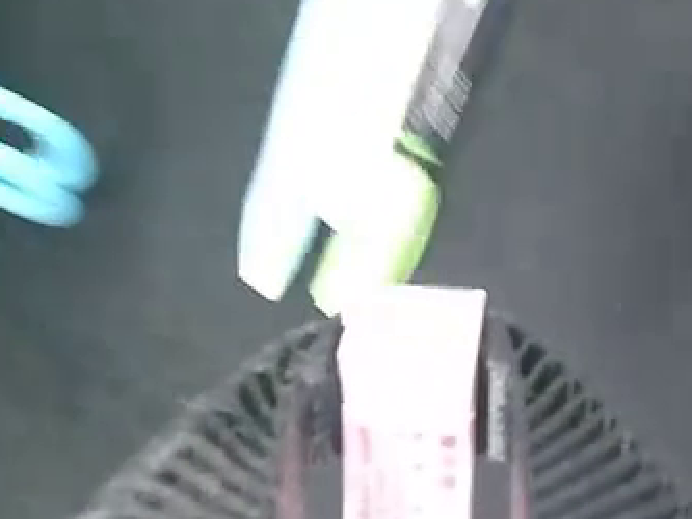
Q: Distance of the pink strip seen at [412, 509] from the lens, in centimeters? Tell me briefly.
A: The depth of the pink strip seen at [412, 509] is 12.5 cm.
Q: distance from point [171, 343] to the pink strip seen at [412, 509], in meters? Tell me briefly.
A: Taking depth into account, point [171, 343] and the pink strip seen at [412, 509] are 0.122 m apart.
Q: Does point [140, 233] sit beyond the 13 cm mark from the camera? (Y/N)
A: Y
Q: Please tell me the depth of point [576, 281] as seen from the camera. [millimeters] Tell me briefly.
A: From the viewpoint of this photo, point [576, 281] is 230 mm away.
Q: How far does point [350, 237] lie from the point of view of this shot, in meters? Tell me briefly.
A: Point [350, 237] appears at a camera distance of 0.228 m.
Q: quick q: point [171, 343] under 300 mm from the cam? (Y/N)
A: Y
